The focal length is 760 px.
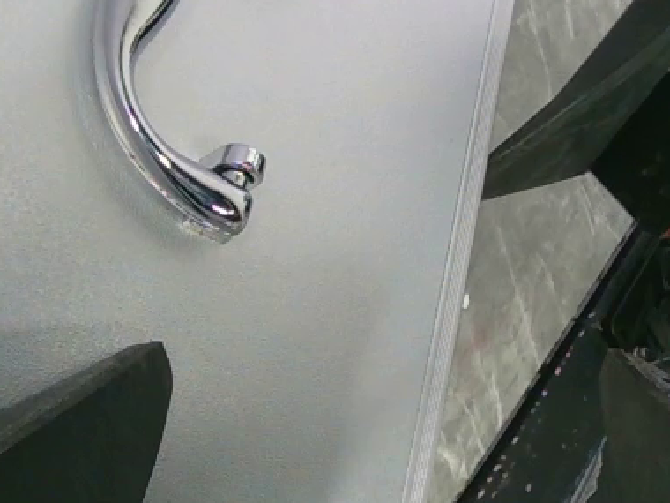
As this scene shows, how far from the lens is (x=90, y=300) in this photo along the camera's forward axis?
0.501 ft

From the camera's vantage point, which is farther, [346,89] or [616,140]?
[616,140]

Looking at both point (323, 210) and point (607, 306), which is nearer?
point (323, 210)

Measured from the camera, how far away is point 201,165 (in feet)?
0.565

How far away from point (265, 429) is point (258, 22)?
97 mm

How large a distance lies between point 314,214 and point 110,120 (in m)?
0.054

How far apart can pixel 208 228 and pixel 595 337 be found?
0.402 m

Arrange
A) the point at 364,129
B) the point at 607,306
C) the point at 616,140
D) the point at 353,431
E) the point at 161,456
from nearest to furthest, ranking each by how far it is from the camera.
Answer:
the point at 161,456 → the point at 353,431 → the point at 364,129 → the point at 616,140 → the point at 607,306

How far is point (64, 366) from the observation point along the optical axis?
147 mm

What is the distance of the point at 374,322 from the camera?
0.193 metres

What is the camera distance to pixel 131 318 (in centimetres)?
15.7

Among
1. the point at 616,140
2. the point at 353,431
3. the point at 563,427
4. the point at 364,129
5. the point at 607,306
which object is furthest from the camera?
the point at 607,306

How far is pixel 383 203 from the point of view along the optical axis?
202 mm

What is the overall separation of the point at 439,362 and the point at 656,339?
1.286 feet

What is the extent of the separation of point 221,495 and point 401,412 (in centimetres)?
5.3

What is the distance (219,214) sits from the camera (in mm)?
164

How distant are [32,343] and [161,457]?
33 mm

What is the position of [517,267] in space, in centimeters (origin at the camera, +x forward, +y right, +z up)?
(47.4, 11.6, -1.0)

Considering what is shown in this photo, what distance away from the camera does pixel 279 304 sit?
0.583 ft

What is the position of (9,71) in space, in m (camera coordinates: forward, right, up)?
(0.152, -0.061, 0.034)

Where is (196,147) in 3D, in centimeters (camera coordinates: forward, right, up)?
(17.3, -3.0, 2.3)

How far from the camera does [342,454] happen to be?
180mm

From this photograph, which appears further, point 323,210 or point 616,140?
point 616,140
